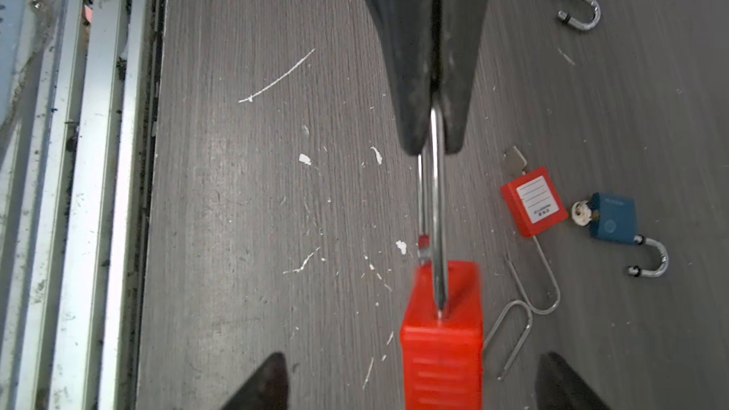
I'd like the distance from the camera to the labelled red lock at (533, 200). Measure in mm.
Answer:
298 millimeters from the camera.
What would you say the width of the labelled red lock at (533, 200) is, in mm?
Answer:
42 millimeters
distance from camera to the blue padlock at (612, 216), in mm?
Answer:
Roughly 311 millimeters from the viewpoint.
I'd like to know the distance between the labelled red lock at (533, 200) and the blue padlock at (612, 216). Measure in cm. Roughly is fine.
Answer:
roughly 8 centimeters
